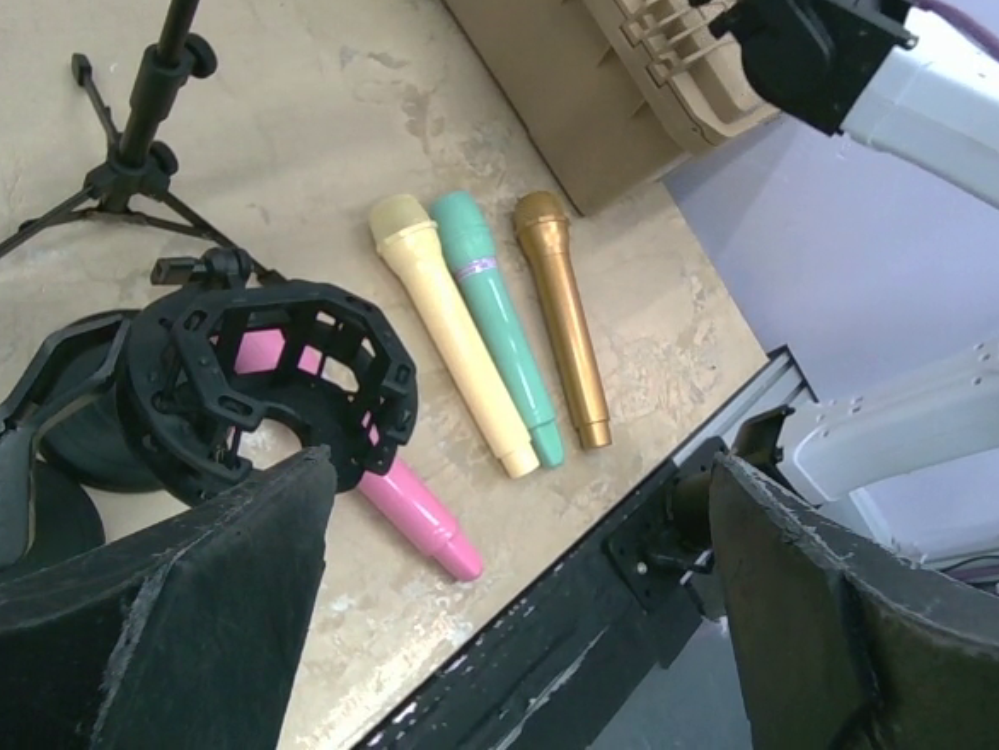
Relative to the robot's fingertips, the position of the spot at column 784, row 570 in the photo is lower.
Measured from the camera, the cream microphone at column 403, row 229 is 21.4 inches away.
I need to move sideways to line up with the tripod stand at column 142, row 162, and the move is 9.1 inches to the left.
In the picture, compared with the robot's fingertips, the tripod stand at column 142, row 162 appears higher.
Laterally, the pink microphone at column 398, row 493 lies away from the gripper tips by 3.9 inches to the left.
